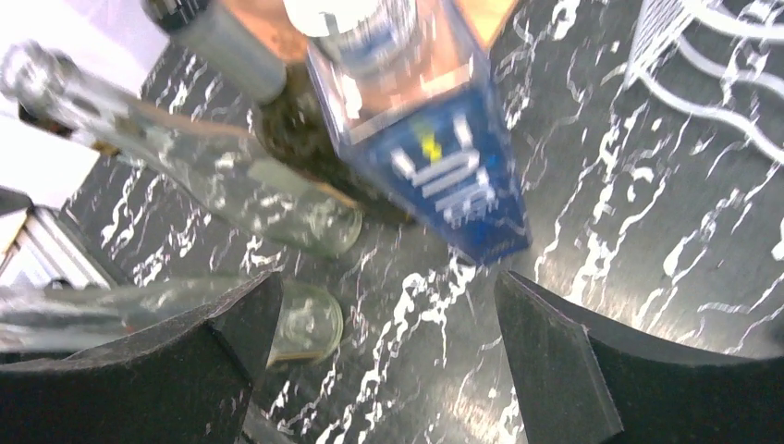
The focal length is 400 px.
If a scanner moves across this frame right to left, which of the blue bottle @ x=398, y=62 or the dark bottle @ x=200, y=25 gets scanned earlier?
The blue bottle
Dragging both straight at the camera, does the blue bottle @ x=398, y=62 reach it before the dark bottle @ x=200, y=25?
Yes
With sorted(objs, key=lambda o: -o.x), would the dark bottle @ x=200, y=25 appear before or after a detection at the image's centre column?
After
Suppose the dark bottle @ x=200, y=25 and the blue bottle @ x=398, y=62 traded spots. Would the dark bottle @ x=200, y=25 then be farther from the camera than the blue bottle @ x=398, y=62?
No
